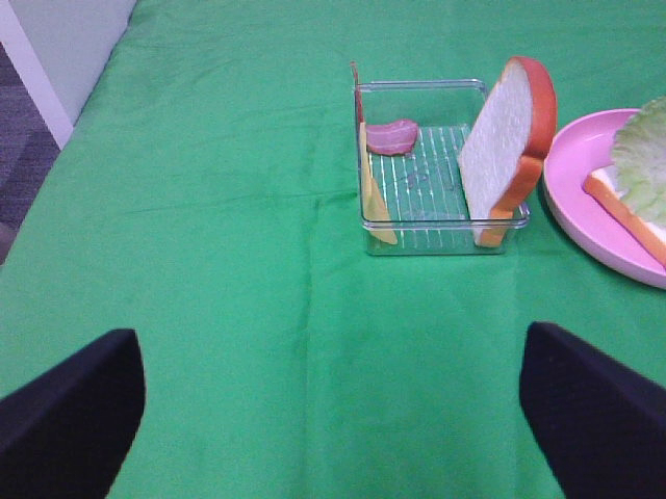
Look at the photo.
Input: Tell me the sideways distance I'd have to cover to line up with the bread slice at (507, 145). (in cm) Answer in a sentence.
Output: The horizontal offset in the image from the tool tip to the bread slice at (507, 145) is 14.0 cm right.
Input: How far does the TCP still need to travel forward to reach the level of the bread slice at (507, 145), in cm? Answer in a sentence.
Output: The gripper's remaining advance to be level with the bread slice at (507, 145) is 29.1 cm.
